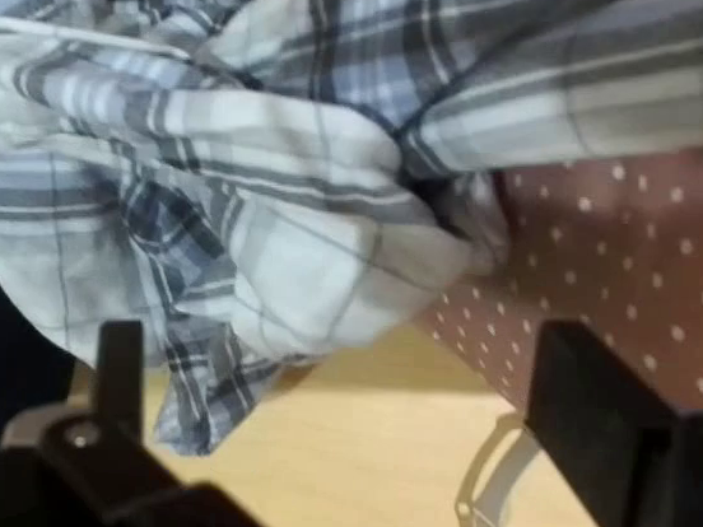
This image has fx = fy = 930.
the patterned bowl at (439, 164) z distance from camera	No patterned bowl in this image
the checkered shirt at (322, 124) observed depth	26.7 centimetres
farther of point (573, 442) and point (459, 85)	Point (459, 85)
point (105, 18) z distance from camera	44.7 centimetres
